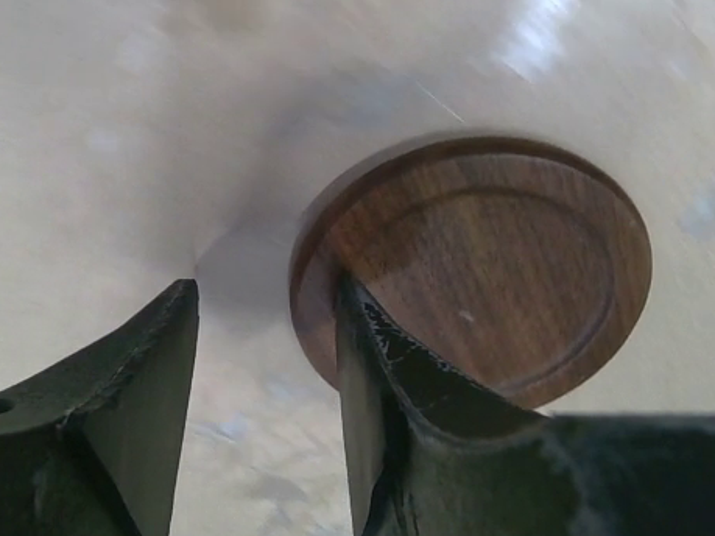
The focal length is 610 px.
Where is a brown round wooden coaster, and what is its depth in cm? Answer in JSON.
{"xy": [500, 248], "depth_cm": 14.2}
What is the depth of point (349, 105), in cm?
13.1
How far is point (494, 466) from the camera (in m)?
0.042
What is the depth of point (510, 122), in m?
0.133
